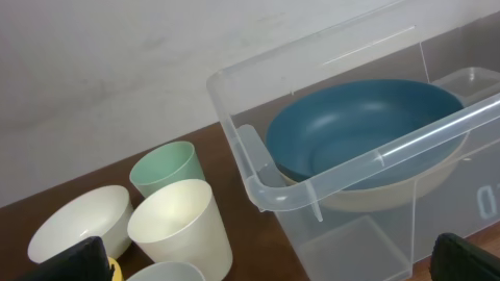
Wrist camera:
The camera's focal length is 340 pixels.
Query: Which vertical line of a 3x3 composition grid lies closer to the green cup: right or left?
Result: left
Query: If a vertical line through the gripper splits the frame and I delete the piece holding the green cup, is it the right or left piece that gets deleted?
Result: left
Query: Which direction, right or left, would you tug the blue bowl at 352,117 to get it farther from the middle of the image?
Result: right
